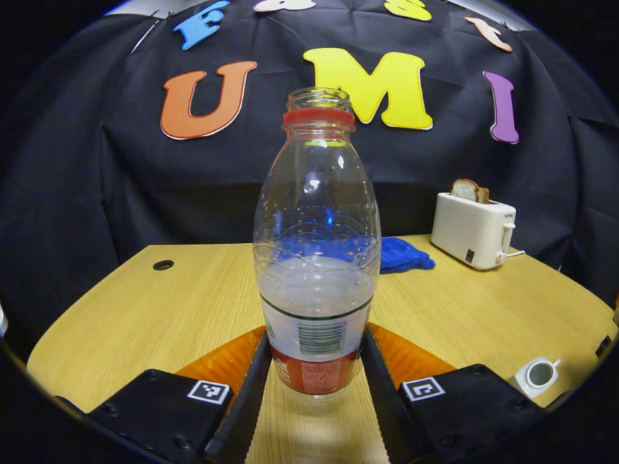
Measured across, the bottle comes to 2.2 in.
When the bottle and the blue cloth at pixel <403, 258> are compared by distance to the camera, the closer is the bottle.
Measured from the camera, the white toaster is 14.9 in away.
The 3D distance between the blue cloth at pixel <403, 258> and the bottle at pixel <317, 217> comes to 14.6 in.
